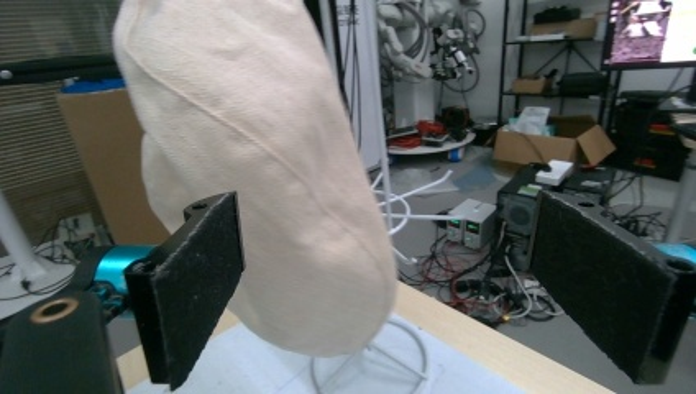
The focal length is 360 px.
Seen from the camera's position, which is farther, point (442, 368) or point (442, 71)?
point (442, 71)

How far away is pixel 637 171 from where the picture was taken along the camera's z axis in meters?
2.290

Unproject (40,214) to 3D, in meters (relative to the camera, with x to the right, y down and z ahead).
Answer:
(-1.843, 0.108, 2.119)

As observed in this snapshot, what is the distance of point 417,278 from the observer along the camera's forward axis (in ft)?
5.226

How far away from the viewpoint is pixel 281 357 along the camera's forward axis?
44.4 cm

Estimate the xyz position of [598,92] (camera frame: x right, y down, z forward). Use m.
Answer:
(1.690, -0.699, 2.390)

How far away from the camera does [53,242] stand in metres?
2.063

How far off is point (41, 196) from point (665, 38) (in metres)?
3.070

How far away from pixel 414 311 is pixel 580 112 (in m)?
2.726

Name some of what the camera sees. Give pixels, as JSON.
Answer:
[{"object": "hat", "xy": [255, 164]}]

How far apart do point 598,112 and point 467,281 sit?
5.789 feet

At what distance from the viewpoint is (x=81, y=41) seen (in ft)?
7.047

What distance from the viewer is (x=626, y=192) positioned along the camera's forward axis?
2.059 meters

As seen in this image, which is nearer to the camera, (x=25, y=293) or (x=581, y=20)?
(x=25, y=293)

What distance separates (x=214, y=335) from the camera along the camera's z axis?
512mm

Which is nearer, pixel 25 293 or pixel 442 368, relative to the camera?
pixel 442 368

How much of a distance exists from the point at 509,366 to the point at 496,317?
3.398 ft

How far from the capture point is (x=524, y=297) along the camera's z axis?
4.611 feet
